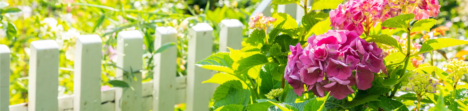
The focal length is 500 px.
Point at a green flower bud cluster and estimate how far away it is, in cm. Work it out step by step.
Pixel: (421, 84)
Opposite edges: (403, 84), (439, 84)
Apparent span = 439 − 403 = 36 px
Physical span ≈ 6.5 cm
Distance from the camera = focal length × physical span ÷ apparent span = 500 × 6.5 ÷ 36 = 90.3 cm
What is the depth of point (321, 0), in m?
1.11
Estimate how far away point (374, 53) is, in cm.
94.1
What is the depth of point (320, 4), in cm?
111.8
